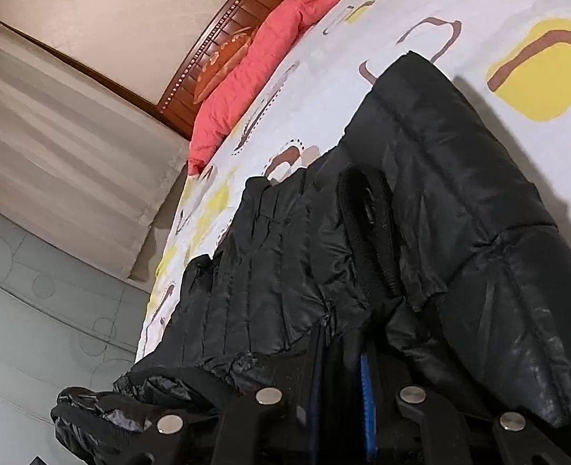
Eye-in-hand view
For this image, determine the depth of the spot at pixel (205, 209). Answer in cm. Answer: 74.6
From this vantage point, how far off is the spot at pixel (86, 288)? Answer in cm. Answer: 209.8
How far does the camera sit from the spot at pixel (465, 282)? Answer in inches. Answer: 3.6
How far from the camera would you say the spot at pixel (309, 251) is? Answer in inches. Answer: 7.2
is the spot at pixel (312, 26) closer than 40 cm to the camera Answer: No
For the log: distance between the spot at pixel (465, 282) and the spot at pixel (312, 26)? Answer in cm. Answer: 107.5
